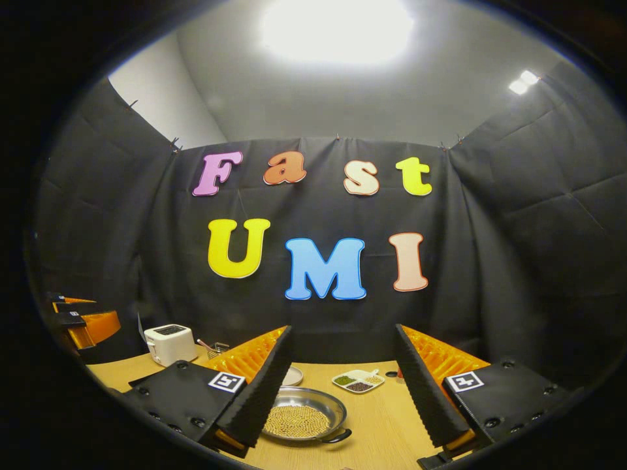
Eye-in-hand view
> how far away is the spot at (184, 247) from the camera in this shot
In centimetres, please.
94.3 centimetres
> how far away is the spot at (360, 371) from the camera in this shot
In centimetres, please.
63.7 centimetres
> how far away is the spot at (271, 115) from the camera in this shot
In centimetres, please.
219.0 centimetres
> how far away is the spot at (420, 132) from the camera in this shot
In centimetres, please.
215.6 centimetres
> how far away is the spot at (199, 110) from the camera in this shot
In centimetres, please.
182.8 centimetres
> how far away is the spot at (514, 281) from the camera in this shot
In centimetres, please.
48.3 centimetres
